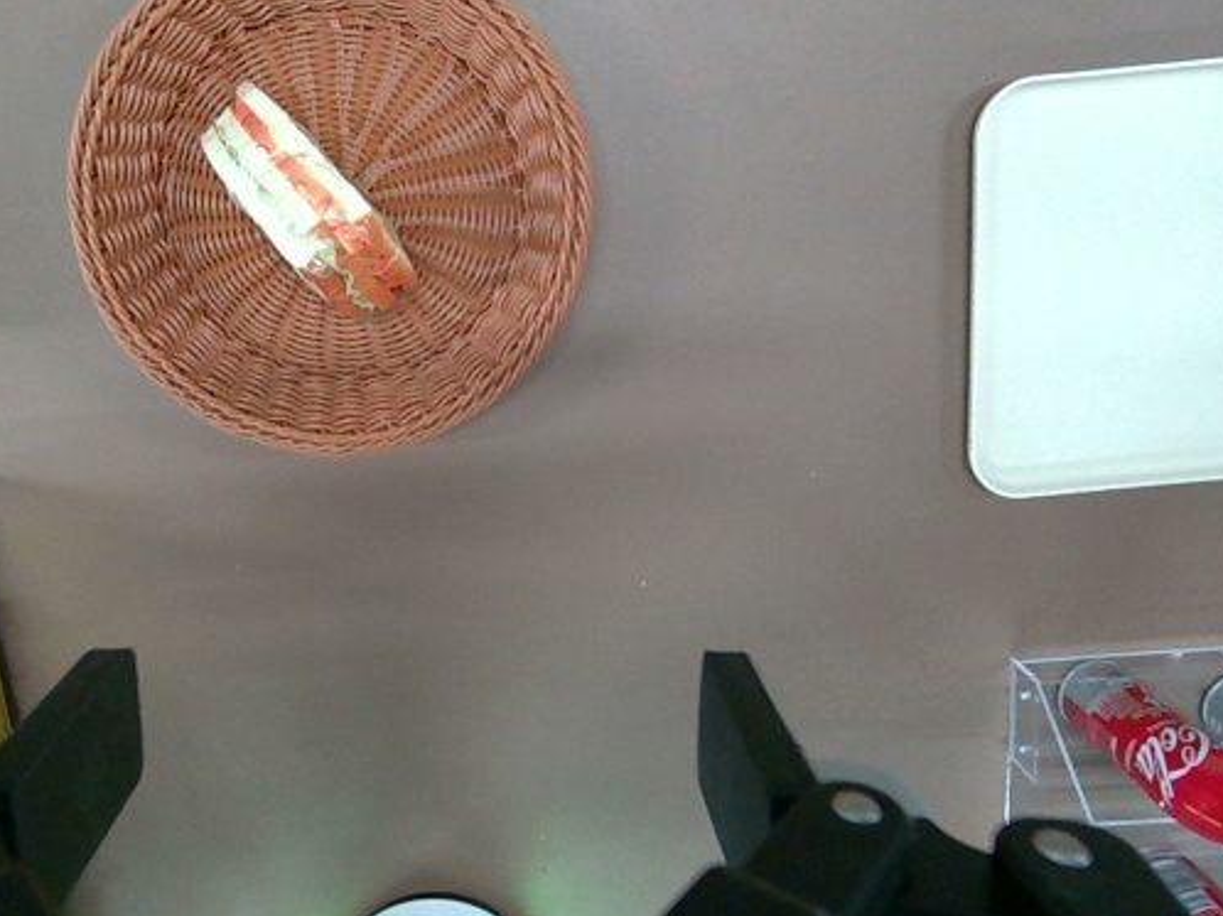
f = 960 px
Prompt: Photographed from the same distance, which would take up fewer pixels in the image, the round reddish-brown wicker basket at 516,313 or the sandwich? Answer in JSON.
Response: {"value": "the sandwich"}

Prompt: Comparing the sandwich with the round reddish-brown wicker basket at 516,313, is it an error to call the sandwich the larger one? Answer in JSON.
Response: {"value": "yes"}

